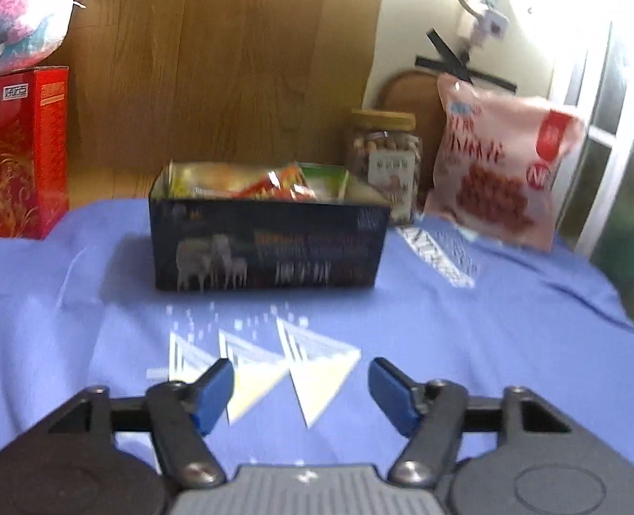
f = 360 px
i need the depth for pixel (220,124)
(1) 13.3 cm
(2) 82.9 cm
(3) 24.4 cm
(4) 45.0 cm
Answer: (4)
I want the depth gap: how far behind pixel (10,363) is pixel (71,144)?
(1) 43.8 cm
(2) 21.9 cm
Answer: (2)
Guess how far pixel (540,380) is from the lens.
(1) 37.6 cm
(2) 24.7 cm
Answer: (2)
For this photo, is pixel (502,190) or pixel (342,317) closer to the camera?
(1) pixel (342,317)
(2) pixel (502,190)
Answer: (1)
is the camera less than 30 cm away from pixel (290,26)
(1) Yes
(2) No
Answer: (2)
